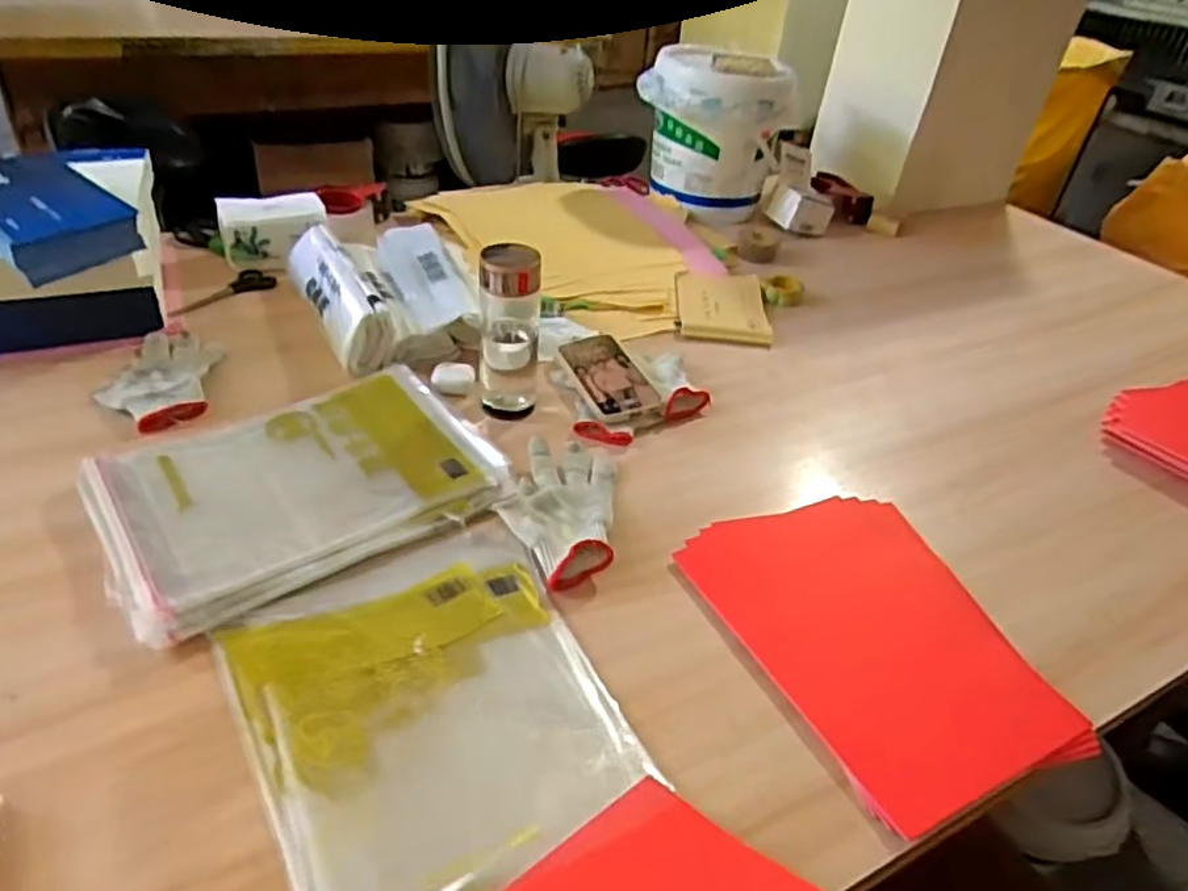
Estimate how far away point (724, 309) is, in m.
1.117
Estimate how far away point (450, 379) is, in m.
0.898
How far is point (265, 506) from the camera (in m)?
0.727
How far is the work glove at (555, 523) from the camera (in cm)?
73.4
